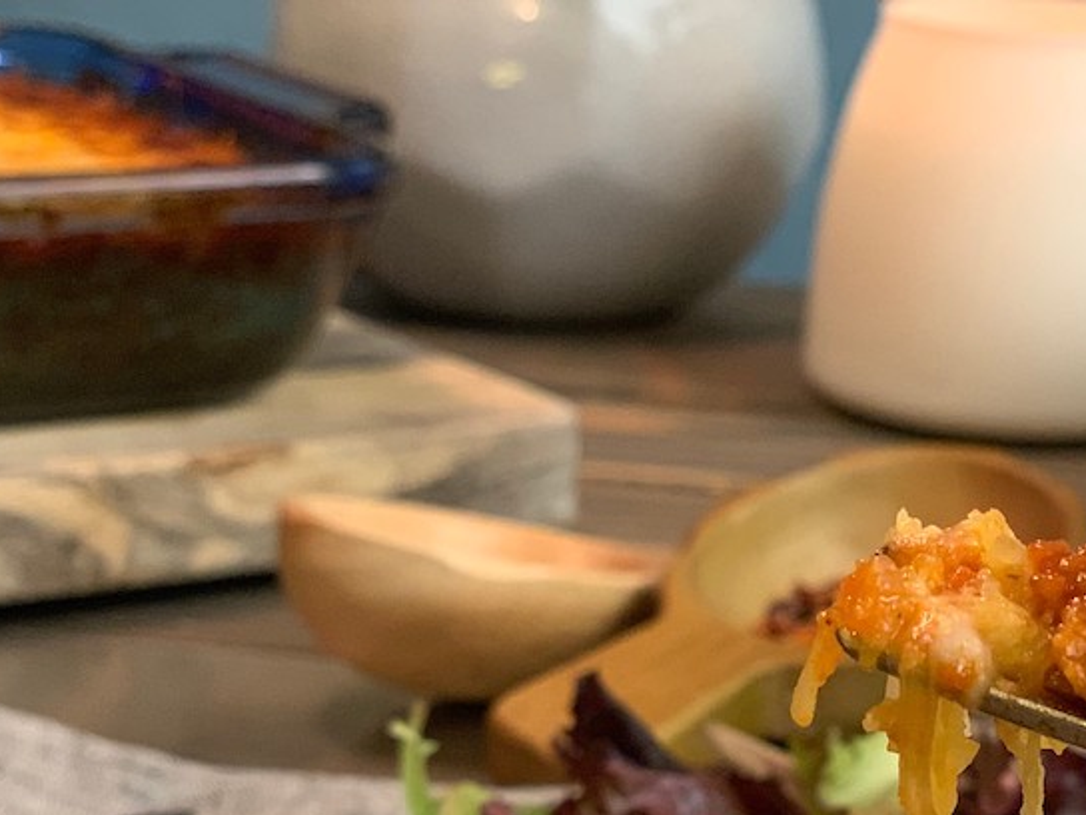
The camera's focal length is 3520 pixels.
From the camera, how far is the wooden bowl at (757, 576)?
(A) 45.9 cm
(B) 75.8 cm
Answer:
B
